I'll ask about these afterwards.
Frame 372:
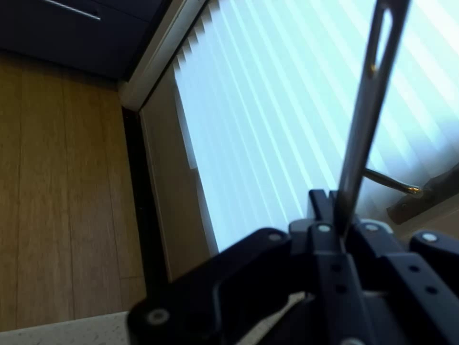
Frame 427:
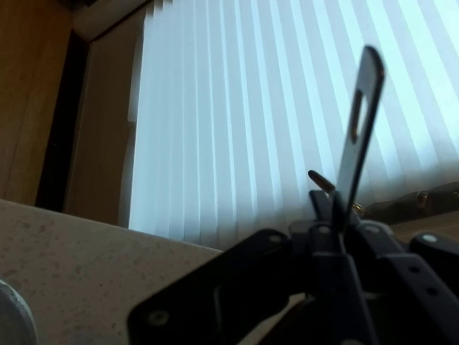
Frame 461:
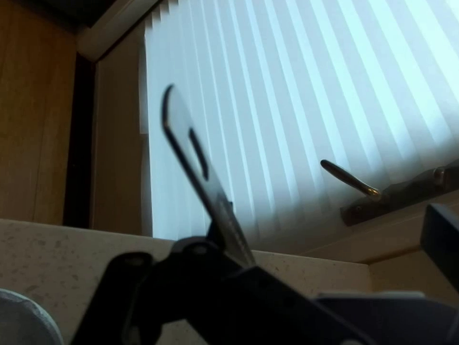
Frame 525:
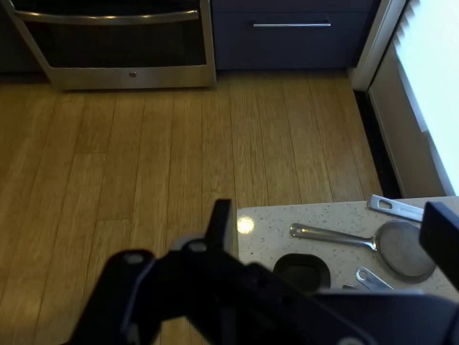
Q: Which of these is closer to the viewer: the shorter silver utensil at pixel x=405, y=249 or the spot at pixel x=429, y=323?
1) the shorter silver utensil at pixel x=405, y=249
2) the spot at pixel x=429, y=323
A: 2) the spot at pixel x=429, y=323
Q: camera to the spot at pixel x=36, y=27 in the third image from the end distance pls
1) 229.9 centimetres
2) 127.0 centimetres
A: 2) 127.0 centimetres
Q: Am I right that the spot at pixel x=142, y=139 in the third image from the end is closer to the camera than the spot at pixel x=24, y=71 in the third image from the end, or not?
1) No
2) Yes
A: 2) Yes
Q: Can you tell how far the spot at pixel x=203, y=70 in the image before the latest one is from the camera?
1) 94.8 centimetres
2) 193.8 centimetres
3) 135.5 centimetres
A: 1) 94.8 centimetres
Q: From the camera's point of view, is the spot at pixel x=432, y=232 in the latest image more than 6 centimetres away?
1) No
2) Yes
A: 2) Yes
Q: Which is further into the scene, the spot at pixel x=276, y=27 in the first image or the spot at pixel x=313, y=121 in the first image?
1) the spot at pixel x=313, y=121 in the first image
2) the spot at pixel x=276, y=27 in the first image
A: 2) the spot at pixel x=276, y=27 in the first image
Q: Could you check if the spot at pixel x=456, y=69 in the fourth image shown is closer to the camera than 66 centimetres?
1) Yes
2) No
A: 2) No
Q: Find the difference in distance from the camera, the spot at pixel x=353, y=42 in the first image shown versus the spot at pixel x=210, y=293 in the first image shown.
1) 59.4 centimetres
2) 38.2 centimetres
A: 1) 59.4 centimetres
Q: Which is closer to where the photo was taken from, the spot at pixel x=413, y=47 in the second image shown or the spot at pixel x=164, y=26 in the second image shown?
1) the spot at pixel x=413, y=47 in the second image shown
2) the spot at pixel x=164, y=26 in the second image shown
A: 1) the spot at pixel x=413, y=47 in the second image shown
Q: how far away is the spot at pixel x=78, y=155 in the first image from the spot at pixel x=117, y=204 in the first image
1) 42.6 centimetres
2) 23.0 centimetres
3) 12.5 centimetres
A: 2) 23.0 centimetres
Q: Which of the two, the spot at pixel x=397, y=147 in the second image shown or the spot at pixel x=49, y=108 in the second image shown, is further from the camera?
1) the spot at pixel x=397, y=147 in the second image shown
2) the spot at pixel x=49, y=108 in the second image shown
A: 2) the spot at pixel x=49, y=108 in the second image shown
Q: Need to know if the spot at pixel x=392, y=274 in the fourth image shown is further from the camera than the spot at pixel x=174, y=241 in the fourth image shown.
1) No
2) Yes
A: 1) No
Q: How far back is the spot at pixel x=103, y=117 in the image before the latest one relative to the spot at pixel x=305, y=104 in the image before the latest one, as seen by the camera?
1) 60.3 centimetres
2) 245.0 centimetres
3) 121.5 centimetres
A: 1) 60.3 centimetres
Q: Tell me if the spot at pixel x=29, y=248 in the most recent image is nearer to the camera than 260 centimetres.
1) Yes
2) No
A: 1) Yes
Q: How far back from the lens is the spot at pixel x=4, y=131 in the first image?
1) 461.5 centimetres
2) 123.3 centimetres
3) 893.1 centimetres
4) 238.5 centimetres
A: 2) 123.3 centimetres
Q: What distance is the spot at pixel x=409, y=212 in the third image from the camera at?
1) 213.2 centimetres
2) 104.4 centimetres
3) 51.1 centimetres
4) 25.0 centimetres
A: 3) 51.1 centimetres
